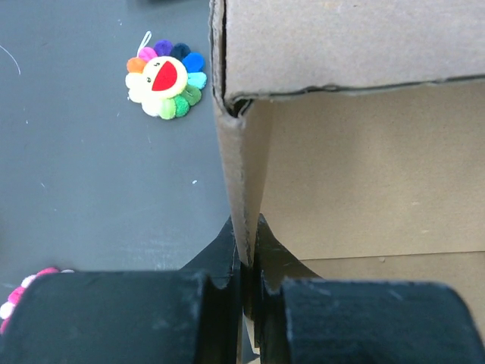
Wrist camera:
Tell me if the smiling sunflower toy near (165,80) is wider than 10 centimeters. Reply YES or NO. NO
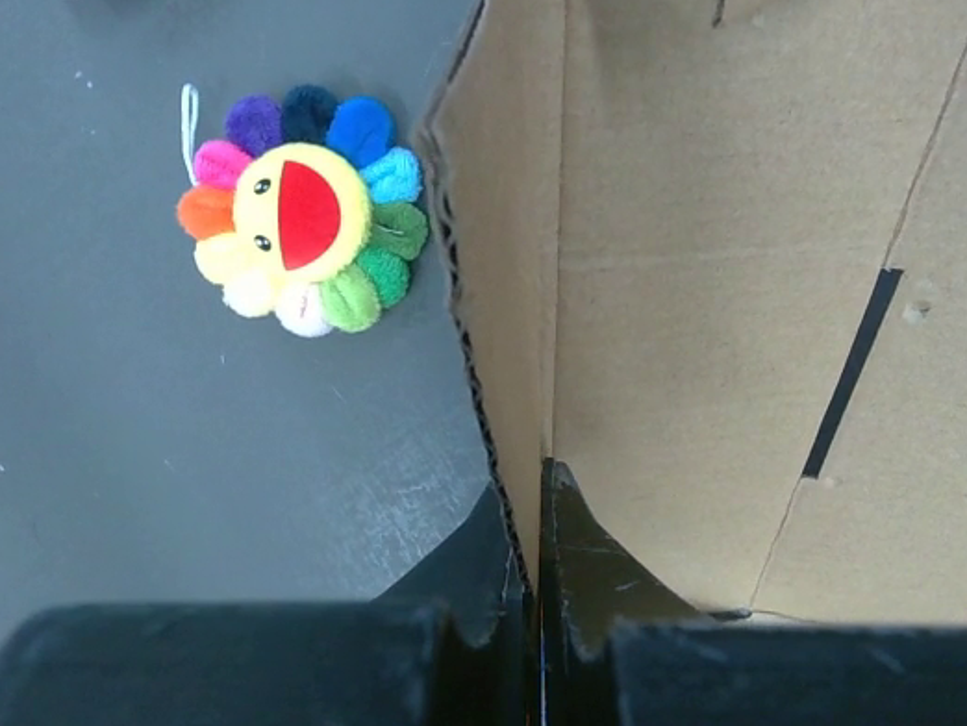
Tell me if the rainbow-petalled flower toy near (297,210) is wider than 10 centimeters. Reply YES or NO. NO
